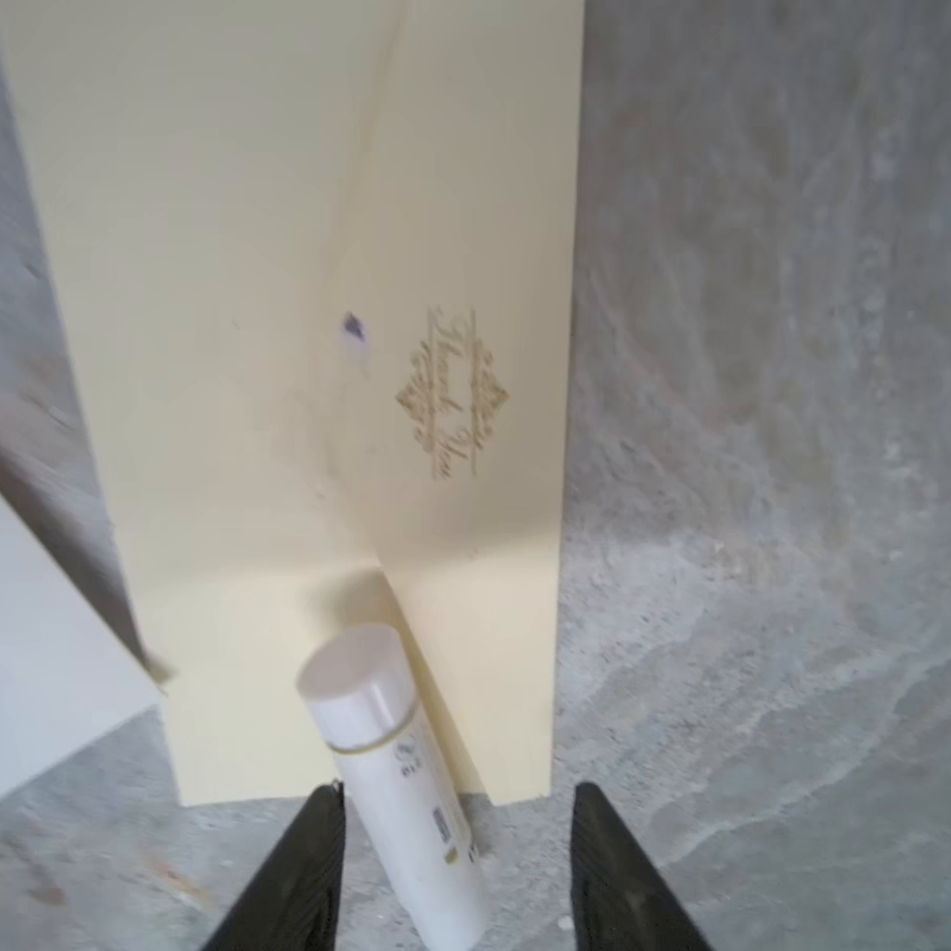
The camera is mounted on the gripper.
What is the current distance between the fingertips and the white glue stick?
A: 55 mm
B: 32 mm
B: 32 mm

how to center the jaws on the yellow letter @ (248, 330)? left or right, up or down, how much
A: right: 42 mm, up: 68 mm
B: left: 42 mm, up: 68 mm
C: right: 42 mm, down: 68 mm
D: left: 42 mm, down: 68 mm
B: left: 42 mm, up: 68 mm

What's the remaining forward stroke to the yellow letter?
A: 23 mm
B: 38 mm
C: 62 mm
C: 62 mm

